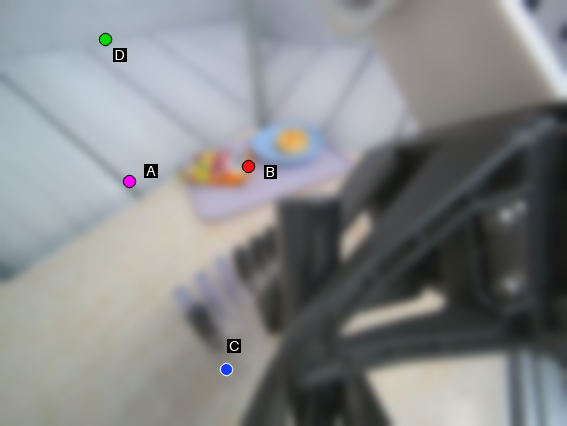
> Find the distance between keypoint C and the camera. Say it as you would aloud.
twenty-eight centimetres
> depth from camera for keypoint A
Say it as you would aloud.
fifty-five centimetres
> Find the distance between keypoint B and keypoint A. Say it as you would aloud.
twenty-five centimetres
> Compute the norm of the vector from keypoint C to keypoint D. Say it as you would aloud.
fifty-eight centimetres
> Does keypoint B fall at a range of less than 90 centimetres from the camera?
yep
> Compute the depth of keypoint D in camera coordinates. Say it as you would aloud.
fifty centimetres
